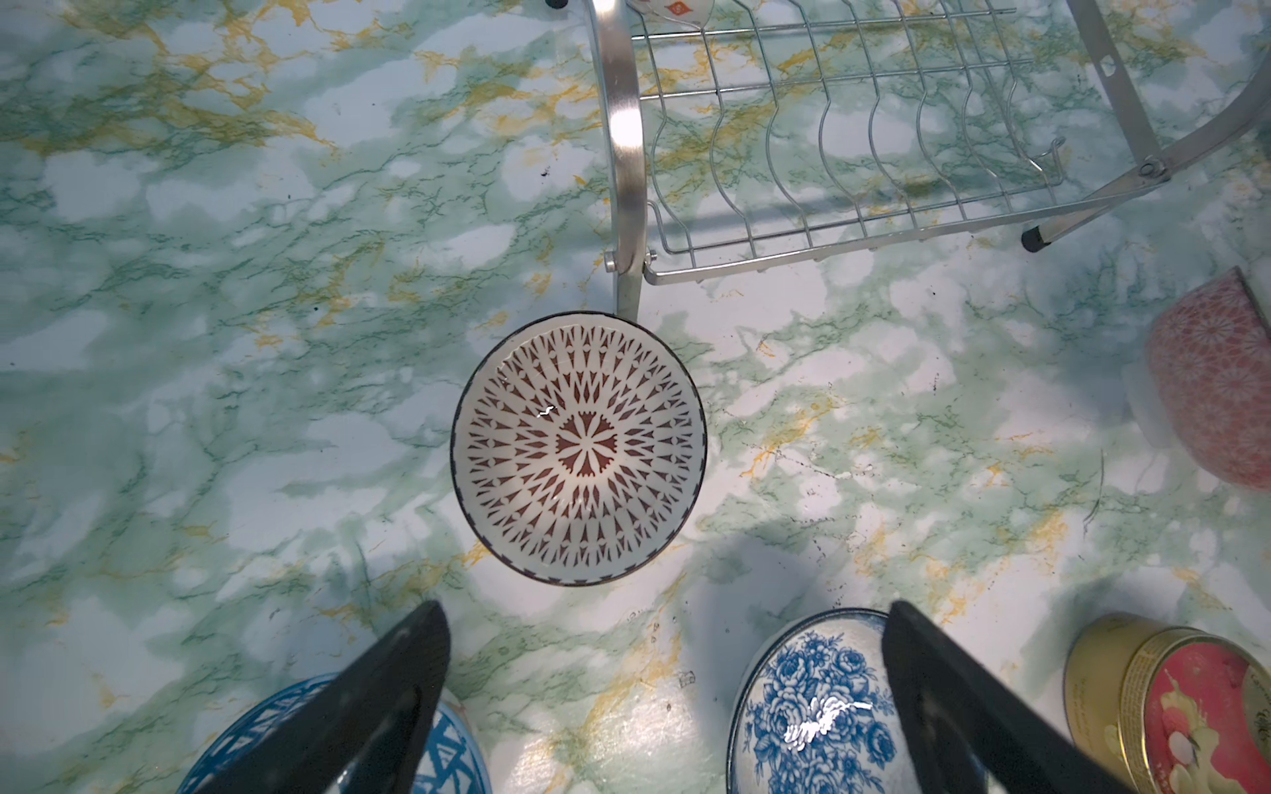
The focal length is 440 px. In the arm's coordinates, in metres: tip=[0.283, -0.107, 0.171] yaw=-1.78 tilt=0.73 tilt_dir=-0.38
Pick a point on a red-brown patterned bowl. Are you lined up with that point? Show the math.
Red-brown patterned bowl: at (577, 446)
Going straight down, the gripper lands at: (619, 555)
Offset right in the image ≈ -0.021 m
Offset up in the image ≈ 0.050 m
Image right, in the arm's axes = (cos(yaw), sin(yaw)) = (cos(-1.78), sin(-1.78)) = (-0.208, -0.978)
Image up, in the arm's axes = (-sin(yaw), cos(yaw)) = (0.978, -0.208)
Move = offset right * image right + offset up * image up = -0.021 * (-0.208, -0.978) + 0.050 * (0.978, -0.208) = (0.053, 0.010) m
Target = tip + move = (0.283, -0.107) + (0.053, 0.010) = (0.336, -0.097) m
Length of the move = sqrt(0.053^2 + 0.010^2) = 0.054 m
Lined up (within 0.02 m)? 0.054 >= 0.02, so no
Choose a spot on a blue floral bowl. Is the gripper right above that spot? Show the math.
Blue floral bowl: at (811, 707)
Going straight down, the gripper lands at: (619, 555)
Offset right in the image ≈ 0.109 m
Offset up in the image ≈ -0.079 m
Image right, in the arm's axes = (cos(yaw), sin(yaw)) = (cos(-1.78), sin(-1.78)) = (-0.208, -0.978)
Image up, in the arm's axes = (-sin(yaw), cos(yaw)) = (0.978, -0.208)
Move = offset right * image right + offset up * image up = 0.109 * (-0.208, -0.978) + (-0.079) * (0.978, -0.208) = (-0.100, -0.090) m
Target = tip + move = (0.283, -0.107) + (-0.100, -0.090) = (0.183, -0.197) m
Length of the move = sqrt((-0.100)^2 + (-0.090)^2) = 0.135 m
Lined up (within 0.02 m)? 0.135 >= 0.02, so no
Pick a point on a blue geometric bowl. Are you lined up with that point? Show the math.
Blue geometric bowl: at (455, 764)
Going straight down, the gripper lands at: (619, 555)
Offset right in the image ≈ -0.065 m
Offset up in the image ≈ -0.075 m
Image right, in the arm's axes = (cos(yaw), sin(yaw)) = (cos(-1.78), sin(-1.78)) = (-0.208, -0.978)
Image up, in the arm's axes = (-sin(yaw), cos(yaw)) = (0.978, -0.208)
Move = offset right * image right + offset up * image up = -0.065 * (-0.208, -0.978) + (-0.075) * (0.978, -0.208) = (-0.060, 0.079) m
Target = tip + move = (0.283, -0.107) + (-0.060, 0.079) = (0.223, -0.028) m
Length of the move = sqrt((-0.060)^2 + 0.079^2) = 0.099 m
Lined up (within 0.02 m)? 0.099 >= 0.02, so no
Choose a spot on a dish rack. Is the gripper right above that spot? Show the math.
Dish rack: at (826, 137)
Going straight down, the gripper lands at: (619, 555)
Offset right in the image ≈ 0.149 m
Offset up in the image ≈ 0.262 m
Image right, in the arm's axes = (cos(yaw), sin(yaw)) = (cos(-1.78), sin(-1.78)) = (-0.208, -0.978)
Image up, in the arm's axes = (-sin(yaw), cos(yaw)) = (0.978, -0.208)
Move = offset right * image right + offset up * image up = 0.149 * (-0.208, -0.978) + 0.262 * (0.978, -0.208) = (0.225, -0.200) m
Target = tip + move = (0.283, -0.107) + (0.225, -0.200) = (0.508, -0.307) m
Length of the move = sqrt(0.225^2 + (-0.200)^2) = 0.301 m
Lined up (within 0.02 m)? 0.301 >= 0.02, so no
